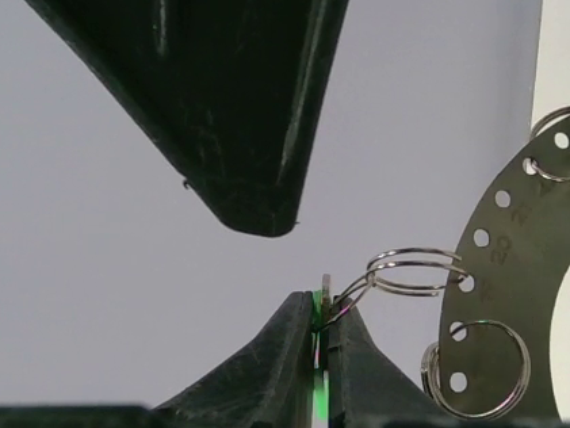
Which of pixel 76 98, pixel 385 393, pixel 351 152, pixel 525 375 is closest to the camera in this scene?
pixel 385 393

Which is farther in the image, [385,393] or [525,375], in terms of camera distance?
[525,375]

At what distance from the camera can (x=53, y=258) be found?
1.832 ft

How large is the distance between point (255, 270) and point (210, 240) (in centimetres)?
5.2

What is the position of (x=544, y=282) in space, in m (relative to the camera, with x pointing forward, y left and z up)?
(0.130, -0.060, -0.016)

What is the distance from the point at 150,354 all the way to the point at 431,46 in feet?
1.386

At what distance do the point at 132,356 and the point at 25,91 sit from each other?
262 millimetres

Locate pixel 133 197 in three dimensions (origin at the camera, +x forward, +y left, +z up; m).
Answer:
(0.571, 0.141, 0.015)

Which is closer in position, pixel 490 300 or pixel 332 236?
pixel 490 300

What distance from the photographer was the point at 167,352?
0.576 metres

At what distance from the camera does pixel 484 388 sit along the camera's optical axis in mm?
124

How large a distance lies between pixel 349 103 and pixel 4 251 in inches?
13.91

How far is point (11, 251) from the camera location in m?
0.553

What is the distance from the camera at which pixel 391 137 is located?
0.607m

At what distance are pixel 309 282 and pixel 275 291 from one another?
36 mm

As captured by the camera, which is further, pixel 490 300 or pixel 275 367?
pixel 490 300

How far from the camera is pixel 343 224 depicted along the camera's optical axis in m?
0.599

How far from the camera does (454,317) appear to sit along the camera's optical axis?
0.126 m

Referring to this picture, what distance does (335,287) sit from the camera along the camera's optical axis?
23.51 inches

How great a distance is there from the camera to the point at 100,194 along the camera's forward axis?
0.565 metres

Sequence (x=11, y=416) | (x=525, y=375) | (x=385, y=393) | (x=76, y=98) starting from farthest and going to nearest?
(x=76, y=98) → (x=525, y=375) → (x=385, y=393) → (x=11, y=416)

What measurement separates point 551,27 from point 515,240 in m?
0.516

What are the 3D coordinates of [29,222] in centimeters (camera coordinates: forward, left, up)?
(55.5, 23.0, -0.9)
